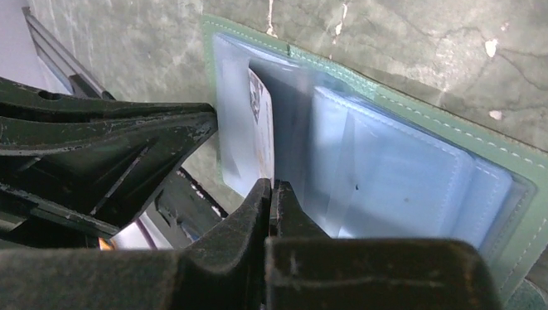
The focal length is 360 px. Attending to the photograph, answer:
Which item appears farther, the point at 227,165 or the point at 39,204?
the point at 227,165

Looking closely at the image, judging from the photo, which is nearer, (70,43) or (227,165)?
(227,165)

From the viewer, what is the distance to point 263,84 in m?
0.159

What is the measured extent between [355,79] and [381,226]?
56 millimetres

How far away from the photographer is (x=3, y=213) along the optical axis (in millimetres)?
149

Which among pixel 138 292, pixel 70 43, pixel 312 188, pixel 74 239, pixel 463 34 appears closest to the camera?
pixel 138 292

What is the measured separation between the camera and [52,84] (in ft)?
1.855

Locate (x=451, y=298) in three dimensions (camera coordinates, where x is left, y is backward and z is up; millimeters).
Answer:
(-15, -31, -12)

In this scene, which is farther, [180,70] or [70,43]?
[70,43]

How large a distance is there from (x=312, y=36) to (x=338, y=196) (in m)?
0.065

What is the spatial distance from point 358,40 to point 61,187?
0.149 meters

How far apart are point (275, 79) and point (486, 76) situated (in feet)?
0.274

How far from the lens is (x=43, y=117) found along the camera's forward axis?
6.46 inches

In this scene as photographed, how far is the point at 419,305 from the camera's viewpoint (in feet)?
0.100

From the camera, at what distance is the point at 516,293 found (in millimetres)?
107

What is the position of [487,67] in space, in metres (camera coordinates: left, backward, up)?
(-0.055, -0.090, 0.023)

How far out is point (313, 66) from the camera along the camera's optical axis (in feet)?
0.440

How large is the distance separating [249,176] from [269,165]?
39mm

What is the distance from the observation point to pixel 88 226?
0.185 meters

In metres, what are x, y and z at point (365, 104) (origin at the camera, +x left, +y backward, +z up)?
(-0.032, -0.123, 0.018)

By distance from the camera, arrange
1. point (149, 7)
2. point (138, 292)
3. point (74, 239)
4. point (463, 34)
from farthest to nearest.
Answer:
point (149, 7), point (74, 239), point (463, 34), point (138, 292)

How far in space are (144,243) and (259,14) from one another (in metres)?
0.382

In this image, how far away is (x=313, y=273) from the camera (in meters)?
0.033
